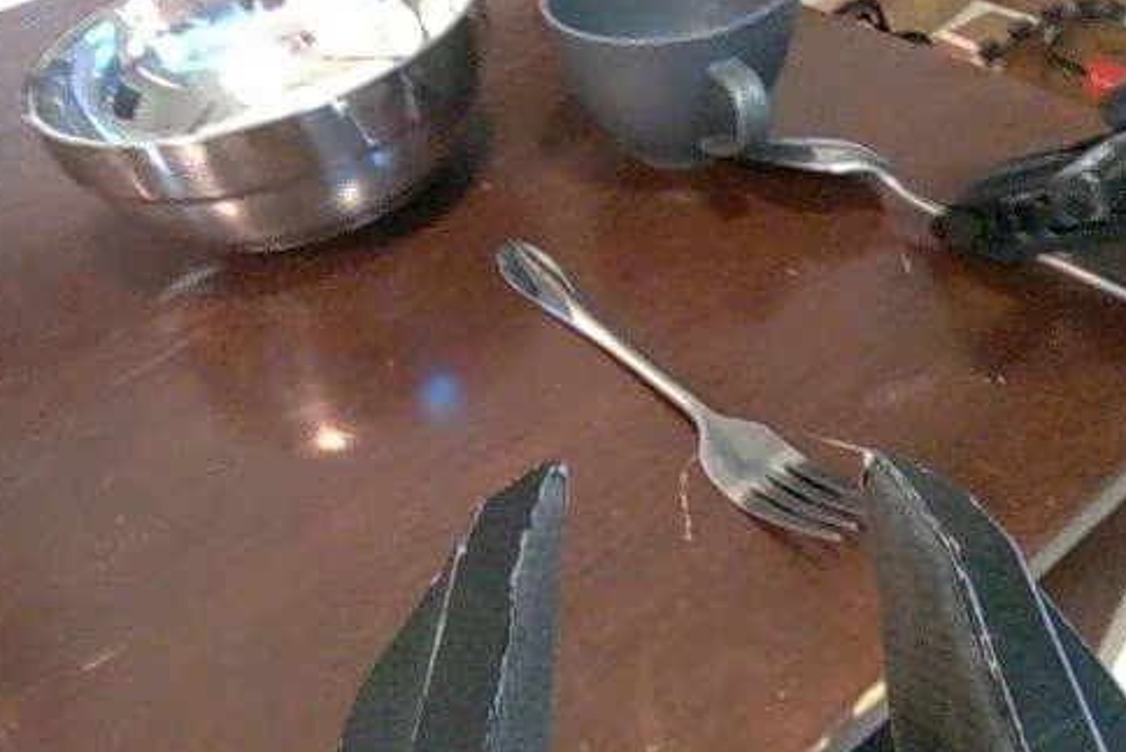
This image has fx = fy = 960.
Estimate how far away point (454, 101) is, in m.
0.364
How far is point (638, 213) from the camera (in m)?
0.373
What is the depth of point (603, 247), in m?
0.361
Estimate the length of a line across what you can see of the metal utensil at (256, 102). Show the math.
Actual span ≈ 15.8 cm
Opposite edges: (49, 151), (477, 50)
Apparent span = √((477 − 49)² + (151 − 50)²) = 440 px
